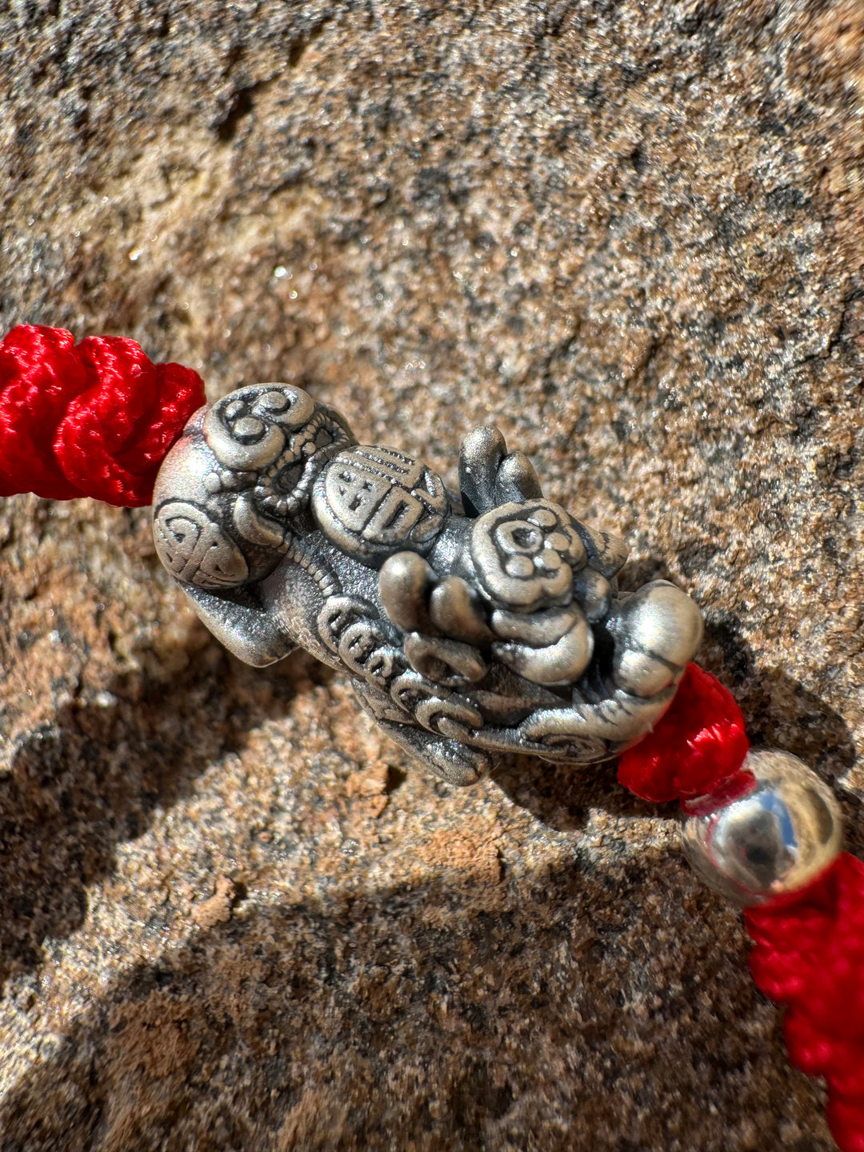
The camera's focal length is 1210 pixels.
Measured across, the silver pixiu charm comes to 9 mm.
Tip to tip, the silver pixiu charm measures about 16 mm.
In this image, the depth of the red braided knot @ x=688, y=743 is roughly 35 mm.
